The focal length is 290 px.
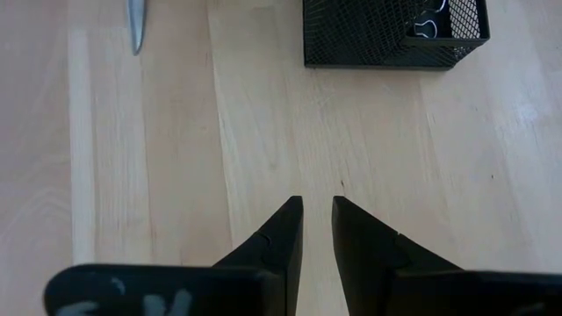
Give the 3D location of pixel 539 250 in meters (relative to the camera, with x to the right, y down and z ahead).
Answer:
(0.163, 0.057, 0.180)

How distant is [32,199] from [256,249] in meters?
0.176

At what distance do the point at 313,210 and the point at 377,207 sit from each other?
41 mm

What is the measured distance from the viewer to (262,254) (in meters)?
0.062

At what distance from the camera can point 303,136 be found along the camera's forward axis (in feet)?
0.606

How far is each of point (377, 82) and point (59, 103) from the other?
208mm

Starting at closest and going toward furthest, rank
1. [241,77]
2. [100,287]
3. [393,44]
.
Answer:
[100,287]
[393,44]
[241,77]

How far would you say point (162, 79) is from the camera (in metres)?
0.186

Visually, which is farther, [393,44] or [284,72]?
[284,72]

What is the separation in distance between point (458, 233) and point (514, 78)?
0.393ft

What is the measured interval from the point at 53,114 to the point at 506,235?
298 millimetres

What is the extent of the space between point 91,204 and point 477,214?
240mm

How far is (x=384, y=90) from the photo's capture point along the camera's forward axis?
194mm

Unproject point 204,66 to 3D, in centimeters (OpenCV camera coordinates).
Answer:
(-5.3, -6.3, 18.9)

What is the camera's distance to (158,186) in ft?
0.569

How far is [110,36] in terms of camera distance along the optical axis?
0.189 meters

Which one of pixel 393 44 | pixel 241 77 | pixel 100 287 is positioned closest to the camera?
pixel 100 287

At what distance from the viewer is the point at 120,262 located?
164 millimetres

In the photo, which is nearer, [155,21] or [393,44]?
[393,44]

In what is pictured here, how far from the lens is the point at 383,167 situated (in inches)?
7.25

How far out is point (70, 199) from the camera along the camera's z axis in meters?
0.169

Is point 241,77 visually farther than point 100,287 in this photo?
Yes

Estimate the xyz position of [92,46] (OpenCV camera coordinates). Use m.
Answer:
(-0.127, -0.076, 0.187)
